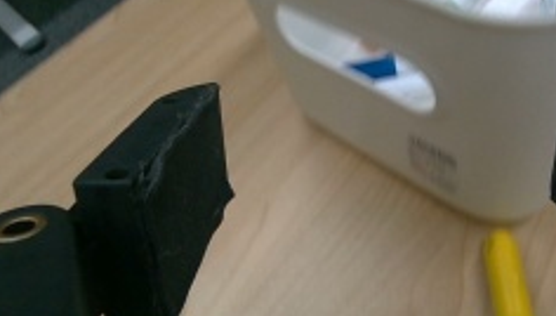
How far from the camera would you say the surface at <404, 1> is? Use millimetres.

148

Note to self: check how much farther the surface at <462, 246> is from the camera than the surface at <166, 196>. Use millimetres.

165

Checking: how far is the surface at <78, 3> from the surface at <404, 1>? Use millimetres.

1788

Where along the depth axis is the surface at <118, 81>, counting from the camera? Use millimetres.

391

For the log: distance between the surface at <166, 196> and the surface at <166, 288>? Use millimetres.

14

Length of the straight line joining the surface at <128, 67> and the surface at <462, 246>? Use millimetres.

275

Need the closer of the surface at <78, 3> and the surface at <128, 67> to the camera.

surface at <128, 67>

